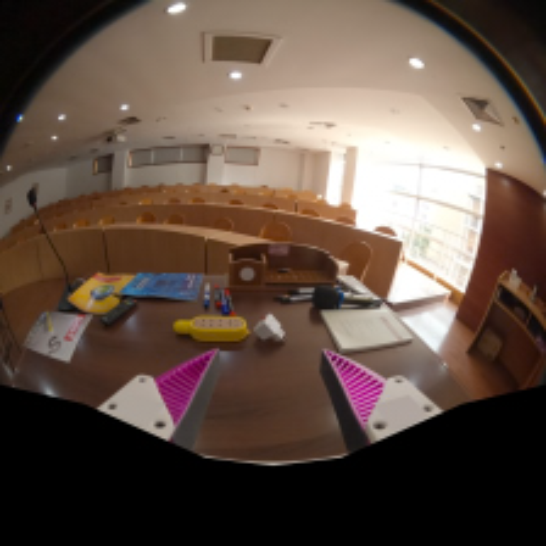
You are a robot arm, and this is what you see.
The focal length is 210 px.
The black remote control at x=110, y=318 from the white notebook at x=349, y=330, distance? 66.8 centimeters
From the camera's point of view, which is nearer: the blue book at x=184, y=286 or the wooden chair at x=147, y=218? The blue book
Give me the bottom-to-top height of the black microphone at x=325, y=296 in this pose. 6.3 centimeters
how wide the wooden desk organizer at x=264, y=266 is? 15.5 centimeters
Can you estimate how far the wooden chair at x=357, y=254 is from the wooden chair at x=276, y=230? 111.3 centimeters
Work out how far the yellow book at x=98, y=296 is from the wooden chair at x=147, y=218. 300.5 centimeters
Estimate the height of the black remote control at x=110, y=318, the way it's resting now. 2.6 centimeters
